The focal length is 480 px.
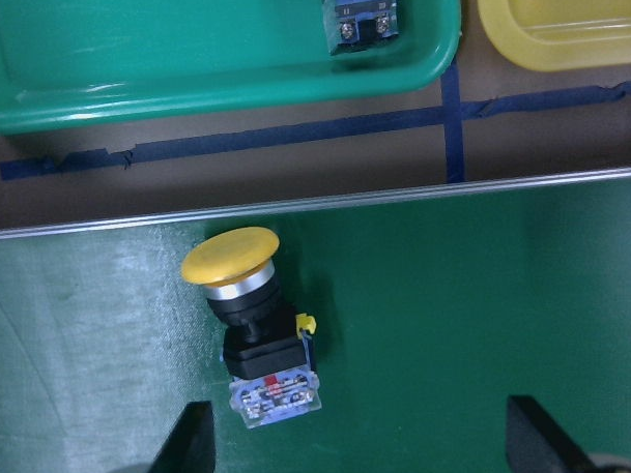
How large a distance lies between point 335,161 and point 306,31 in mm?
69

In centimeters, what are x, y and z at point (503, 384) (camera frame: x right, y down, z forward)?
(8.7, 6.9, 22.4)

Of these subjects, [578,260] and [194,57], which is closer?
[578,260]

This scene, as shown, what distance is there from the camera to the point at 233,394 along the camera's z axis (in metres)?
0.20

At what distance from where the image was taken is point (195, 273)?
18.5cm

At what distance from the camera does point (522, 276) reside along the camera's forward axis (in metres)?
0.21

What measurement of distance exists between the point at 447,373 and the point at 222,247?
0.12 m

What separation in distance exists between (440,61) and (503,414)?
6.77 inches

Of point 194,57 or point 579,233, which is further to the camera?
point 194,57

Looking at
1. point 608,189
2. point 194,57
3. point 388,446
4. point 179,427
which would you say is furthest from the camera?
point 194,57

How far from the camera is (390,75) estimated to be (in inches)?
9.41

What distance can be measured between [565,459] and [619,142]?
0.23 metres

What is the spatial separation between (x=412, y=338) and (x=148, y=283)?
0.391 feet

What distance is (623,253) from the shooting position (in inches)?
8.39

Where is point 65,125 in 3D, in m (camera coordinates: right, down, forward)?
(-0.120, -0.053, 0.233)

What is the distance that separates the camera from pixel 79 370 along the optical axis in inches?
8.47

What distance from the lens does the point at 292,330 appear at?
0.625ft

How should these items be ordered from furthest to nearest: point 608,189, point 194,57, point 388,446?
point 194,57
point 388,446
point 608,189

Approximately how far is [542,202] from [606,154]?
0.10 m

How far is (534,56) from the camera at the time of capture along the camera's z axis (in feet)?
0.75

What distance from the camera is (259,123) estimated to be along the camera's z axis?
263 mm

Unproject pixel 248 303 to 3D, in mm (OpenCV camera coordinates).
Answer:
(-26, 26, 187)

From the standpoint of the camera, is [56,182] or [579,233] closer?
[579,233]
